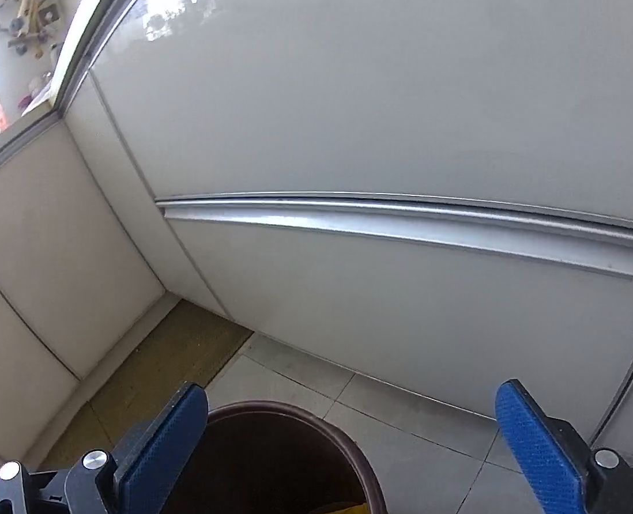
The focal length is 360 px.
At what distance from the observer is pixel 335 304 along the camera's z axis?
0.441m

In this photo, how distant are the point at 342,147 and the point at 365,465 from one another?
248 mm

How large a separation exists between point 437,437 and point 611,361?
0.337 m

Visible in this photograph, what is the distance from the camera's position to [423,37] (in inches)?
6.96

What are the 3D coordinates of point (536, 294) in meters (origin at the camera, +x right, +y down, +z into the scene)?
(0.170, 0.027, 0.237)

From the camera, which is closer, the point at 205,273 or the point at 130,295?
the point at 205,273

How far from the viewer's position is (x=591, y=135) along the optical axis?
146 mm

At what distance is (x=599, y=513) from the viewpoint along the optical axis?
1.36 inches

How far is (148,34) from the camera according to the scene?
0.321 meters

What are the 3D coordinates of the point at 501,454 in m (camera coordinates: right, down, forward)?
(0.269, 0.289, 0.412)

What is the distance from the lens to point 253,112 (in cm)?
31.0

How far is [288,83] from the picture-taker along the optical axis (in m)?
0.264

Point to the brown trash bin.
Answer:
(383, 493)

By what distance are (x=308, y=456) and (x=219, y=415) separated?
0.368 ft

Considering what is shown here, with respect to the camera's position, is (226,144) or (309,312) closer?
(226,144)

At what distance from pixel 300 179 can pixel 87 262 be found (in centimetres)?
80.2

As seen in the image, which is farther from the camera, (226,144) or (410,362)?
(410,362)

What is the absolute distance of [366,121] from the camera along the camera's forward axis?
0.801ft
